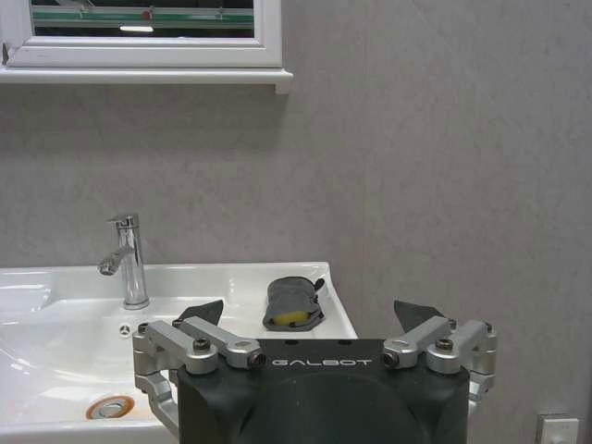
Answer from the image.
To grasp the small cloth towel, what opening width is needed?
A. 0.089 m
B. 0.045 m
A.
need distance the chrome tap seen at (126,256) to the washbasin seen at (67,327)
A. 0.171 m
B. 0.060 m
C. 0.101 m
A.
